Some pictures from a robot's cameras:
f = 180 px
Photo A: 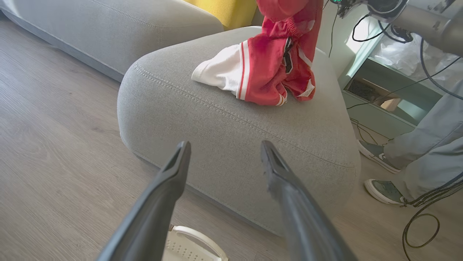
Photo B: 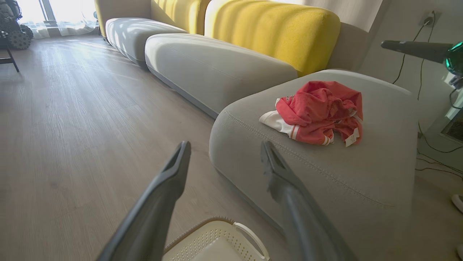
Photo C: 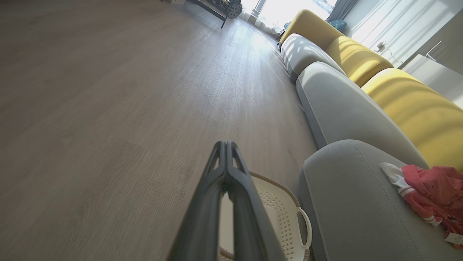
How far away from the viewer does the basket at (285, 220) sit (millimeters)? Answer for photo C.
543 millimeters.
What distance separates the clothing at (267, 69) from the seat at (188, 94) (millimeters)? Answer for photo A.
158 millimeters.
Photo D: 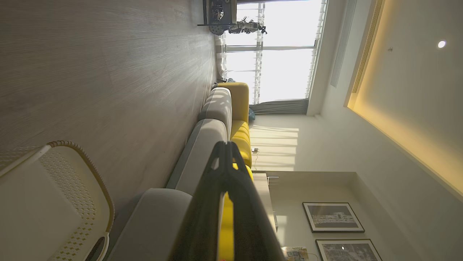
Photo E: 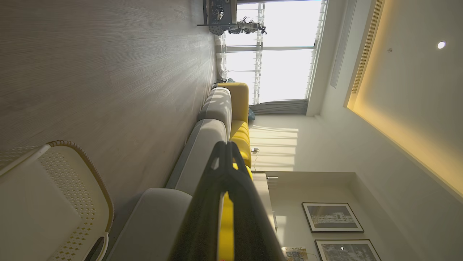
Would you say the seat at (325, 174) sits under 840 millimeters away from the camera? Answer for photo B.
Yes.
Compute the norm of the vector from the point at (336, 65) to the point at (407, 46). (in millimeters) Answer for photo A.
413 millimeters.
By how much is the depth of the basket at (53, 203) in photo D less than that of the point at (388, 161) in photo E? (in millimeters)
1986 millimeters.
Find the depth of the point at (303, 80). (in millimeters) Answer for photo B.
826 millimeters.
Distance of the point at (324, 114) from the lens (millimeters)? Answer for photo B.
421 millimeters.
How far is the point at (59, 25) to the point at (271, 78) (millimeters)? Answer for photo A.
951 millimeters.
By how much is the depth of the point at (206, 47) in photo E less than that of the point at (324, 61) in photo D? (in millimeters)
1207 millimeters.
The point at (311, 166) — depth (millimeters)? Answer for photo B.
413 millimeters.
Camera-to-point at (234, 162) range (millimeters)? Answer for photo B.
565 millimeters.
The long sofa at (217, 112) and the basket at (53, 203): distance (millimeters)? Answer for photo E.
1696 millimeters.
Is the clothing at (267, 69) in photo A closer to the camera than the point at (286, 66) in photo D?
Yes.
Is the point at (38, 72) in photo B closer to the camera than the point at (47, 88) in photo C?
No.
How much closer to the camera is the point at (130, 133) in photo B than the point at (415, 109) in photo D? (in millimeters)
1287 millimeters.
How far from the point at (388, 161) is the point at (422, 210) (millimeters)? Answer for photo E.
706 millimeters.
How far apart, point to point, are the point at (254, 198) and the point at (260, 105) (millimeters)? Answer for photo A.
190 millimeters.
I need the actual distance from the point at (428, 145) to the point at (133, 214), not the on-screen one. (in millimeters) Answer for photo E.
3099 millimeters.
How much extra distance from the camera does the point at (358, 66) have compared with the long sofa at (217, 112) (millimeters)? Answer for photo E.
1056 millimeters.
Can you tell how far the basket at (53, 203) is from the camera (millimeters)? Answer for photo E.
400 millimeters.
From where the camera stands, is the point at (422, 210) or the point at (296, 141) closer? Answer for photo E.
The point at (422, 210).
